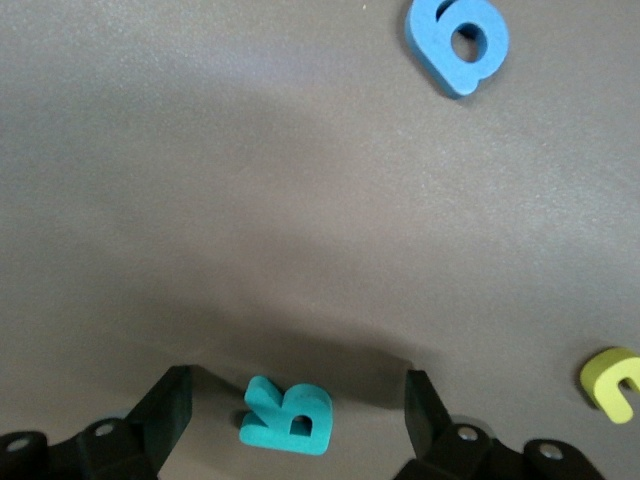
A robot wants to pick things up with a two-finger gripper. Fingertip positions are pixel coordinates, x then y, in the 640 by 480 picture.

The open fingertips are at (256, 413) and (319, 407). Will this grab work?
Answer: No

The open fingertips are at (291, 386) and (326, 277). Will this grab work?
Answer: No

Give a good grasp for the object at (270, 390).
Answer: [[280, 463], [296, 358]]

